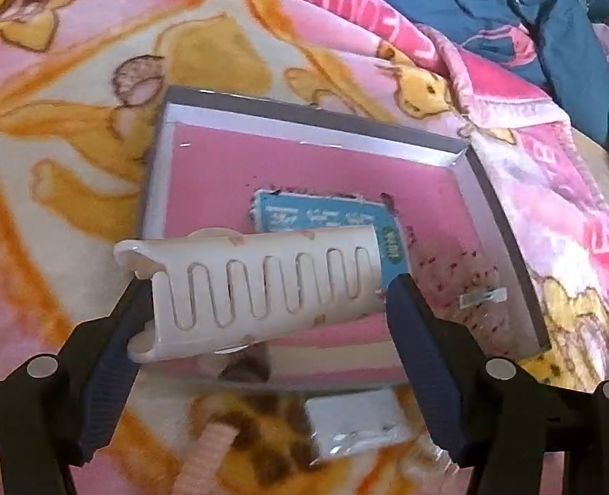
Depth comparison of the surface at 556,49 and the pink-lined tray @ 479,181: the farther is the surface at 556,49.
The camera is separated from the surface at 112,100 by 32.5 centimetres.
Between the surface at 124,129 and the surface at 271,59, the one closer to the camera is the surface at 124,129.
